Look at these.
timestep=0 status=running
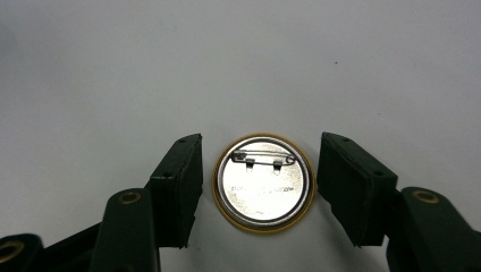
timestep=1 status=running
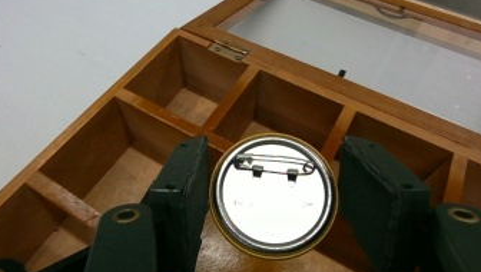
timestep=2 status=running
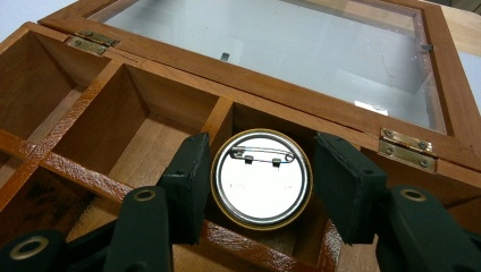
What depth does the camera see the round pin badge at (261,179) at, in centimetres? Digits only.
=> 9.1
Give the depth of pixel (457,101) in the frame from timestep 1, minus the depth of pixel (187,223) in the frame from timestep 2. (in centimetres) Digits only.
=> 17.5
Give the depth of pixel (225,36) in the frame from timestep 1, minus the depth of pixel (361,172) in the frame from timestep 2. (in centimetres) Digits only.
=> 15.7
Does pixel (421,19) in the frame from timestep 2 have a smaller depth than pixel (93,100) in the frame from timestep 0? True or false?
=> false
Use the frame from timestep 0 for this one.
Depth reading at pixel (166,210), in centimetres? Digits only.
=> 6.6
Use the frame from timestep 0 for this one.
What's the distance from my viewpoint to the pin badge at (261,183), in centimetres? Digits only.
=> 10.6
